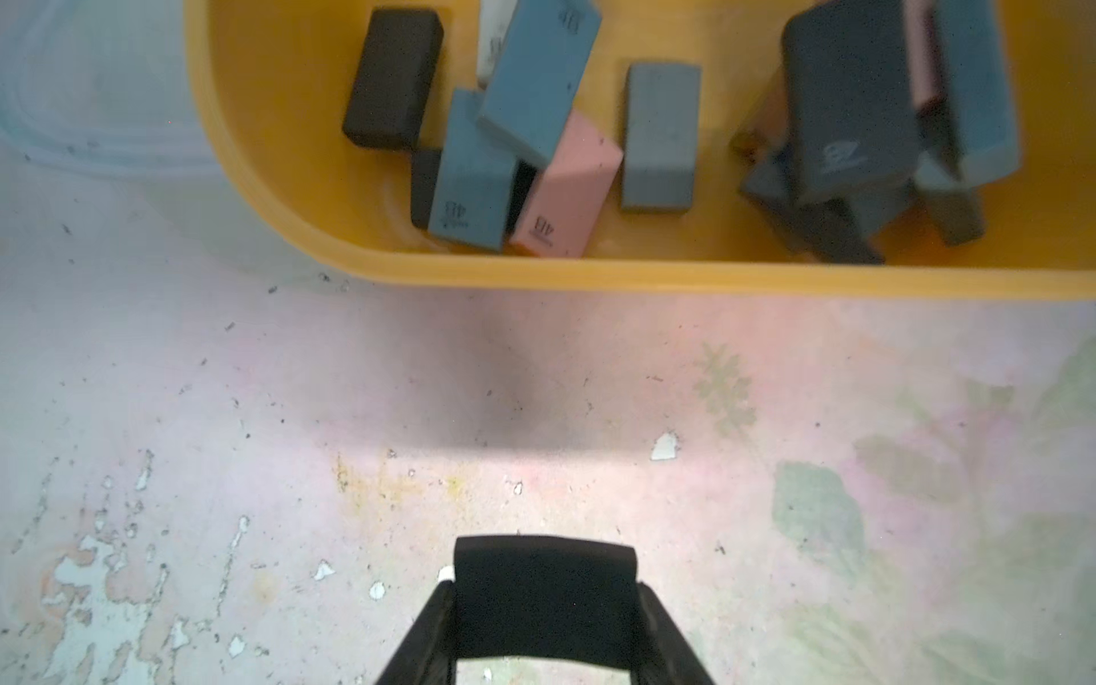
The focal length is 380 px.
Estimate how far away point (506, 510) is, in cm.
15.1
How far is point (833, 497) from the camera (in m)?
0.149
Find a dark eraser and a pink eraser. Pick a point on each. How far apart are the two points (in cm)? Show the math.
Dark eraser: at (386, 108), depth ≈ 12.8 cm
Pink eraser: at (568, 191), depth ≈ 12.7 cm
Gap across the image ≈ 6.7 cm
Depth gap = 12.8 - 12.7 = 0.1 cm
Straight-line distance = √(gap across the image² + depth gap²) = √(6.7² + 0.1²) = 6.7 cm
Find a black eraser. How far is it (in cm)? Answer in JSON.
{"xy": [428, 155], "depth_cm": 13.2}
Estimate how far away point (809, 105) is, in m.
0.100
